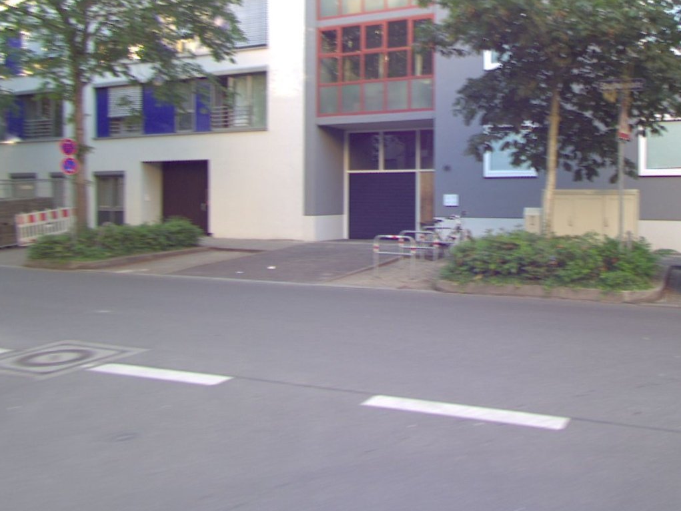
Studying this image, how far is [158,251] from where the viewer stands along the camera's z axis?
18449 mm

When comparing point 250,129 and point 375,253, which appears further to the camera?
point 250,129

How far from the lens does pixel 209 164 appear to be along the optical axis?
901 inches

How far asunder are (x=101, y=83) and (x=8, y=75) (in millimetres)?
3071

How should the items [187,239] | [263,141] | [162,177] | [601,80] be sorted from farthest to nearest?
[162,177] > [263,141] > [187,239] > [601,80]

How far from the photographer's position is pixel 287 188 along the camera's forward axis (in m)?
21.4

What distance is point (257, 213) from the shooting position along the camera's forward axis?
2207 cm

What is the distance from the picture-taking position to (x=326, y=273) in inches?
560

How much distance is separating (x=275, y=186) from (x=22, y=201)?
7998mm

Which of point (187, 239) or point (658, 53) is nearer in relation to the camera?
point (658, 53)

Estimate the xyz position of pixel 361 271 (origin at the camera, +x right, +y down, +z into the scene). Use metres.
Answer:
(0.47, 0.32, 14.38)

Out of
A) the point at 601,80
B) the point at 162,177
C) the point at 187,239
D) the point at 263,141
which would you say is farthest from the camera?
the point at 162,177

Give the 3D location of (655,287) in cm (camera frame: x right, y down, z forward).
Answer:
(504, 50, 1024)

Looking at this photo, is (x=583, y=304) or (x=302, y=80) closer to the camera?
(x=583, y=304)

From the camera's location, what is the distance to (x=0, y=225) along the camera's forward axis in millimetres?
21515

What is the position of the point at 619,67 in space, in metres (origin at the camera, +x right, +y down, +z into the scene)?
(5.05, -3.25, 11.37)

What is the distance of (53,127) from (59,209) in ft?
19.7

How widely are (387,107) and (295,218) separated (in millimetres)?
4578

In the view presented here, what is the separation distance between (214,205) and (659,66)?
15.7 m

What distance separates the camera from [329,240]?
796 inches

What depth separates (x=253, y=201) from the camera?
22115 mm

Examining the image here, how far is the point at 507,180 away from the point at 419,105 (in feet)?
11.1

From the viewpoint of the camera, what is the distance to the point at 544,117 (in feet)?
43.5
